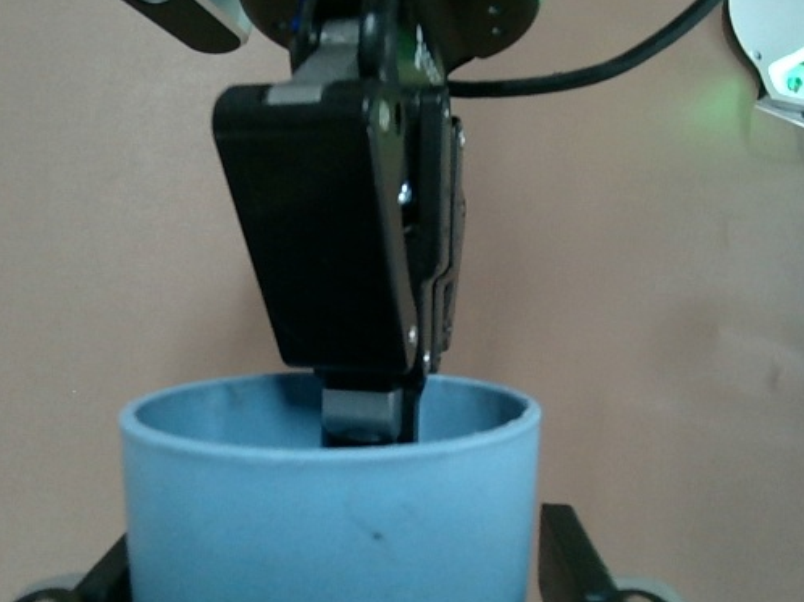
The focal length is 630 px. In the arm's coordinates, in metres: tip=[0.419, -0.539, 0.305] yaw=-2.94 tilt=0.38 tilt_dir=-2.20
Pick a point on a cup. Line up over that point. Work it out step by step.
Cup: pixel (297, 562)
Where the gripper would land: (362, 543)
Gap right in the image ≈ -0.025 m
Gap up in the image ≈ 0.011 m (measured in the arm's xy plane; from this camera angle, the point appears below the landing spot)
Image right, in the arm's axes = (cos(yaw), sin(yaw)) = (cos(-2.94), sin(-2.94)) = (-0.980, -0.200)
Image up, in the arm's axes = (-sin(yaw), cos(yaw)) = (0.200, -0.980)
Move = gap right · image right + gap up · image up = -0.025 · (-0.980, -0.200) + 0.011 · (0.200, -0.980) = (0.027, -0.006) m
Target = tip + move = (0.419, -0.539) + (0.027, -0.006) = (0.446, -0.545) m
Length of the move = √(0.027² + (-0.006)²) = 0.028 m
Lined up before the move (within 0.02 m)? 0.028 ≥ 0.02, so no
